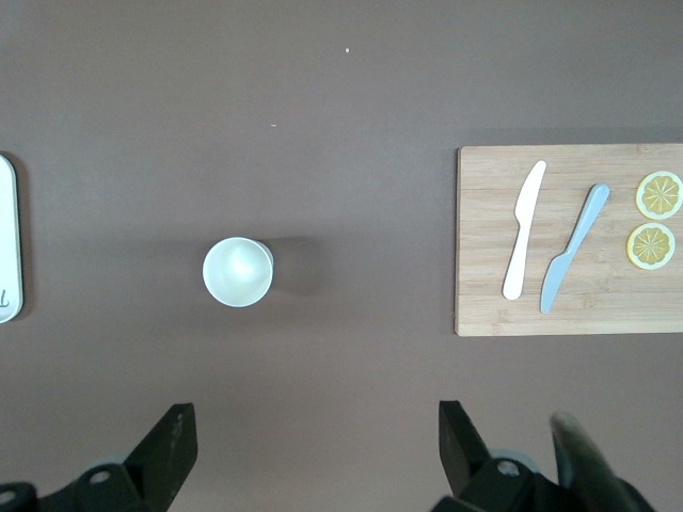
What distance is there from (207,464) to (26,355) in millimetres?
283

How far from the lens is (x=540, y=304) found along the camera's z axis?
0.526 metres

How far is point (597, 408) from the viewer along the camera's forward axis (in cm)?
55.3

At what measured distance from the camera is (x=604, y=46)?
1.635ft

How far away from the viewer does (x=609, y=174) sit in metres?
0.505

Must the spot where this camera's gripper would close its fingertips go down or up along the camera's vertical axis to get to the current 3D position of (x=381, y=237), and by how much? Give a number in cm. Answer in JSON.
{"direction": "up", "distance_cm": 8.6}

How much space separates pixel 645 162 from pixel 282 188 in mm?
450

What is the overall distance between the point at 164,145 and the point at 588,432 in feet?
2.213

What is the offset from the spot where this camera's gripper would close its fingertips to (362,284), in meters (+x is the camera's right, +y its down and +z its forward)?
(0.034, -0.025, 0.371)

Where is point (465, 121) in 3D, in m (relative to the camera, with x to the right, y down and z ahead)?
(0.151, -0.169, 0.510)

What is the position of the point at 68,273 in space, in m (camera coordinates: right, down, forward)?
(-0.358, 0.021, 0.532)

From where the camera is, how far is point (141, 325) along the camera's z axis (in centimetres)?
54.1

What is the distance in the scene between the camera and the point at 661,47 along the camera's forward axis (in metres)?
0.498

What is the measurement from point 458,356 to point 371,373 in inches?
4.59

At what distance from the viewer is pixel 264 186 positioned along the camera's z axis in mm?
520

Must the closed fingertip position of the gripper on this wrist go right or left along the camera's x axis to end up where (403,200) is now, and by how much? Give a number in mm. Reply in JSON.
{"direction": "right", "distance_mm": 86}

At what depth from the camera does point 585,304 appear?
527mm

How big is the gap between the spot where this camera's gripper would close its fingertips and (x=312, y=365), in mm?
394

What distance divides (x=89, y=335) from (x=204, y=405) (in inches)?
7.03

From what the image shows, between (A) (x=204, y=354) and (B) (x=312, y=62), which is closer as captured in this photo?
(B) (x=312, y=62)

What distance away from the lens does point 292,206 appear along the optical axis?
0.523m

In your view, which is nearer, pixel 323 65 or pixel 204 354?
pixel 323 65

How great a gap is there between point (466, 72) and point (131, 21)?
0.412m

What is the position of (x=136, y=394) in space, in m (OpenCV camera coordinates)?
(-0.280, 0.184, 0.552)
